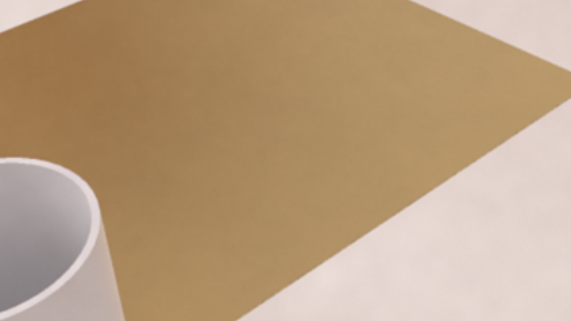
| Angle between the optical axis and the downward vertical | 51 degrees |
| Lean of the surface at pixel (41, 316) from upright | 0 degrees |
